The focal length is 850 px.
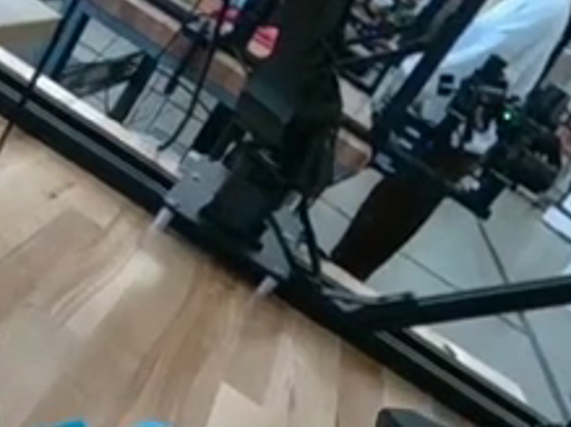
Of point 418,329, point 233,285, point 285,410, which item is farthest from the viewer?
point 418,329

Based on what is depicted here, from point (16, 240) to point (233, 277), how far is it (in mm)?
239

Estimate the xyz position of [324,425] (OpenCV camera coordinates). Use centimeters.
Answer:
(2.7, 15.3, 60.9)

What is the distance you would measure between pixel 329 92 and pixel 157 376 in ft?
1.051

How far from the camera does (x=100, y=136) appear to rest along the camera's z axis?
0.816 m

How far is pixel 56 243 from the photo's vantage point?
1.980 feet

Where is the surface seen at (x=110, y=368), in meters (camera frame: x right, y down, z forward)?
(-0.106, 0.094, 0.498)

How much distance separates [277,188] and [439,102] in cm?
15.0

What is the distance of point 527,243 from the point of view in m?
4.320

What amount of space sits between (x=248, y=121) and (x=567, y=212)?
12.822 ft

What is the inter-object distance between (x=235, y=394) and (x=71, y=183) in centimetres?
26.1

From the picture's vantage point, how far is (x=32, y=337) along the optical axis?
0.475 metres

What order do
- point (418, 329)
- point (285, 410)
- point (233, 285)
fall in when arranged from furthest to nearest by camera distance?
1. point (418, 329)
2. point (233, 285)
3. point (285, 410)

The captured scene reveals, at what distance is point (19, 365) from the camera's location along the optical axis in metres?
0.442

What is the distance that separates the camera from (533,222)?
4.371 m

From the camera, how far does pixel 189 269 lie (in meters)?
0.712

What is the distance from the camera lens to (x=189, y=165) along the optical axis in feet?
2.696

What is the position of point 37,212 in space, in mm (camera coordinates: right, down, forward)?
(-190, -2, 630)

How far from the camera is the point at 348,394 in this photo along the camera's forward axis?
68.8 centimetres

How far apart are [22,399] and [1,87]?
1.418ft

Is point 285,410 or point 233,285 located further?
point 233,285

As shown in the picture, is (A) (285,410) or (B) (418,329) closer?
(A) (285,410)
